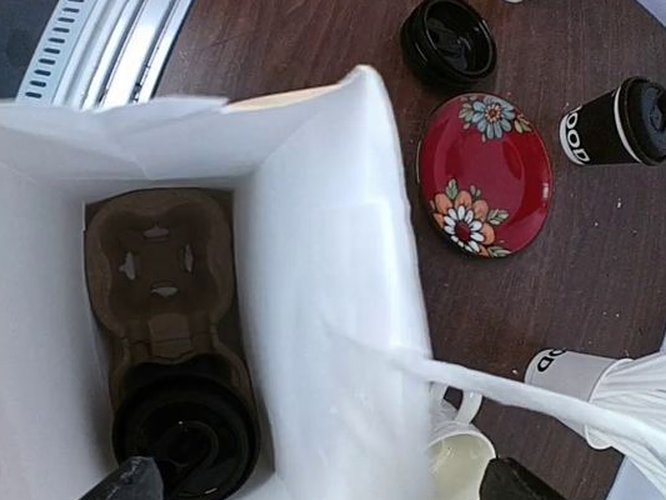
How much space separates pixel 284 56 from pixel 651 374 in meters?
0.403

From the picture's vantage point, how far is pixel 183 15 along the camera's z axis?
0.322 m

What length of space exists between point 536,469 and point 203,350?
1.358ft

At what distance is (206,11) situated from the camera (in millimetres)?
329

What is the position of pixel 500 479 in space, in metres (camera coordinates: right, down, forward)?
(0.041, 0.055, 0.087)

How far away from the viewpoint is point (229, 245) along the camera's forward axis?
31.6cm

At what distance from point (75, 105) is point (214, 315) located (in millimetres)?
216

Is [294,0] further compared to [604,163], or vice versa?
[604,163]

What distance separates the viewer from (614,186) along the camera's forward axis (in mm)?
445

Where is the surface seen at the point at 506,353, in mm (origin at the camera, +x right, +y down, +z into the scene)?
(181, 105, 407)

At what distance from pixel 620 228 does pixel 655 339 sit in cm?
18.6

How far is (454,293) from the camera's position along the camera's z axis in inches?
15.34

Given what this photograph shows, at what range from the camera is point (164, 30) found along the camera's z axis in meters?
0.319

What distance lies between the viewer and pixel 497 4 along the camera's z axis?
40.2 cm

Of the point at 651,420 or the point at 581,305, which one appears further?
the point at 581,305

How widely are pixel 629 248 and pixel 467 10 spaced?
35.2 cm

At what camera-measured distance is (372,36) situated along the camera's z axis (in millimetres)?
366

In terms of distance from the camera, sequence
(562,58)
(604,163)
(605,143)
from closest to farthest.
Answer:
(605,143) → (604,163) → (562,58)

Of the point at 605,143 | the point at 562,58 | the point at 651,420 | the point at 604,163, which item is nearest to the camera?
the point at 651,420

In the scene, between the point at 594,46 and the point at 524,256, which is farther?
the point at 594,46

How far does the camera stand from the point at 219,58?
33.3cm

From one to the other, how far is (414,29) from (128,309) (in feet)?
1.096

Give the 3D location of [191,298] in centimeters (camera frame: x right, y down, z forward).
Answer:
(-11.1, 3.7, 31.9)
